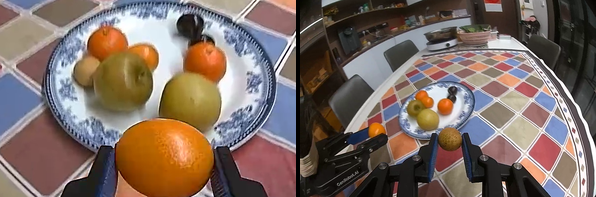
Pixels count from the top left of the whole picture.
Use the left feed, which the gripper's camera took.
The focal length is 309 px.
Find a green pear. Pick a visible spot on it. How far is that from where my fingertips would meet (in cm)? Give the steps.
Where the fingertips would meet: at (163, 157), depth ≈ 13.1 cm
Green pear: at (122, 80), depth ≈ 23.5 cm
Ahead = object depth - fingertip depth = 23.5 - 13.1 = 10.4 cm
Right of the fingertips ≈ -3.1 cm
Down from the fingertips ≈ -3.2 cm
Straight-line distance = √(ahead² + right² + down²) = √(10.4² + (-3.1)² + (-3.2)²) = 11.3 cm
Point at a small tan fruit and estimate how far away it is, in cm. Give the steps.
Position in the image: (85, 71)
Edges: (80, 85), (90, 55)
Apparent size = √((90 - 80)² + (85 - 55)²) = 32 px
True size ≈ 2.9 cm
Distance from the camera = focal length × true size / apparent size = 309 × 2.9 / 32 = 28.0 cm
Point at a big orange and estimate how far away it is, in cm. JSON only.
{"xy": [165, 160], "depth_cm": 10.1}
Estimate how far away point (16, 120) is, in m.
0.25
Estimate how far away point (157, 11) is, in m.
0.36
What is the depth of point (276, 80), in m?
0.28
